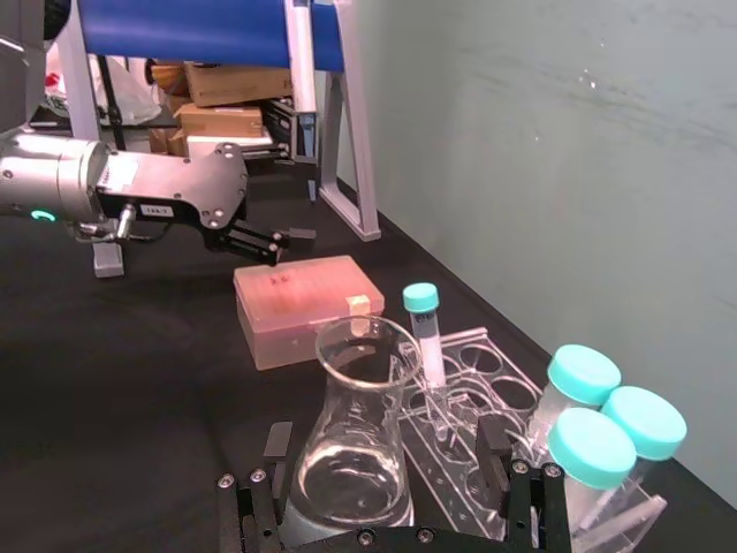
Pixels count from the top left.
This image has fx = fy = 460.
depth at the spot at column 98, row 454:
30 cm.
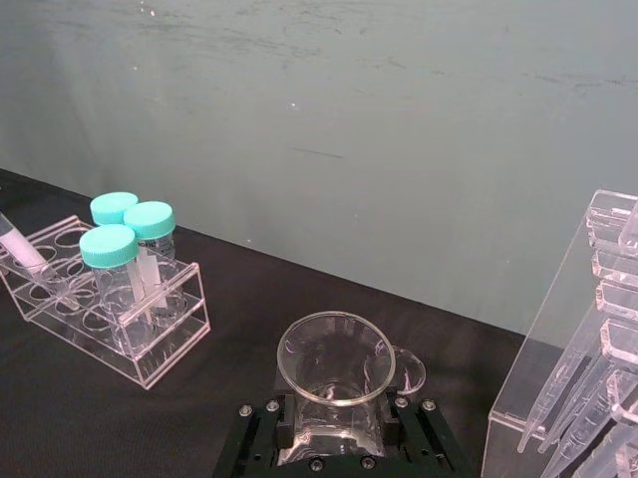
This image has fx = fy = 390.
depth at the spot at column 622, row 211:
18 cm.
